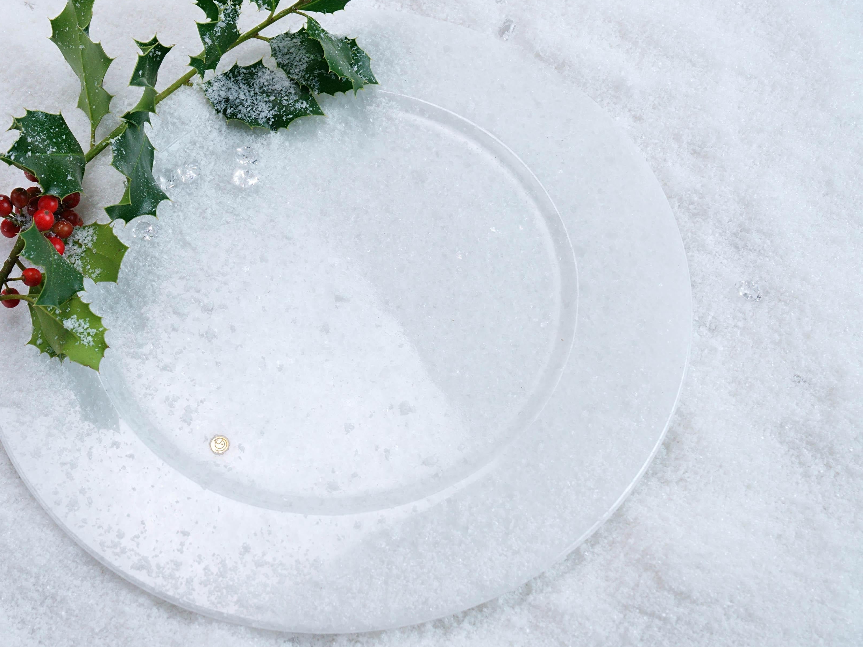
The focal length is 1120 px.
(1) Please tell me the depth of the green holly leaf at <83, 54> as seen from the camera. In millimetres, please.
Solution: Roughly 479 mm.
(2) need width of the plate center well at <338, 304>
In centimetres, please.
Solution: Around 21.2 cm across.
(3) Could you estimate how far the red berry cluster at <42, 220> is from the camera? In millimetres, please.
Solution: About 468 mm.
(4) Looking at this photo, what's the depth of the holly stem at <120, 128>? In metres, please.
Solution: 0.497 m.
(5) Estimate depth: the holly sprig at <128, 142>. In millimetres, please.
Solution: 456 mm or so.
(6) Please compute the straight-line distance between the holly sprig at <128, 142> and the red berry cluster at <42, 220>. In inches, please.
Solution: ~2.0 in
